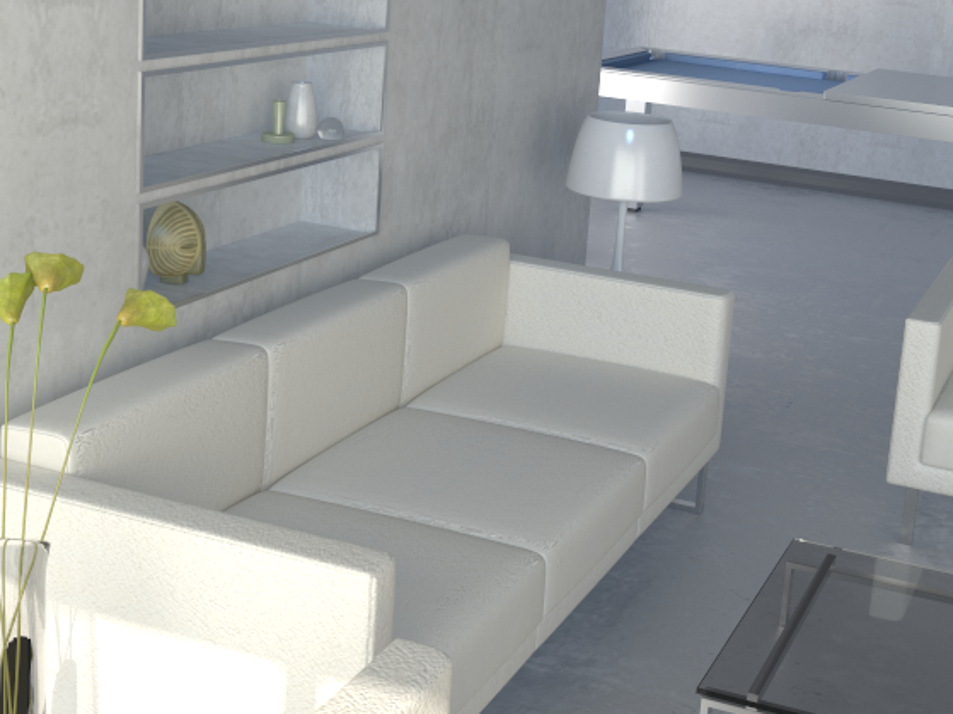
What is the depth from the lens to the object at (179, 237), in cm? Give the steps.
Edge pixels: (175, 200), (175, 283)
True size parallel to the image plane ≈ 17.3 cm
Size in pixels = 283 − 200 = 83 px
Focal length ≈ 1510 px
Distance from the camera = focal length × true size ÷ size in pixels = 1510 × 17.3 ÷ 83 = 314.7 cm
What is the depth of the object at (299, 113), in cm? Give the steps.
Edge pixels: (301, 81), (301, 139)
True size parallel to the image plane ≈ 13.7 cm
Size in pixels = 139 − 81 = 58 px
Distance from the camera = focal length × true size ÷ size in pixels = 1510 × 13.7 ÷ 58 = 356.7 cm
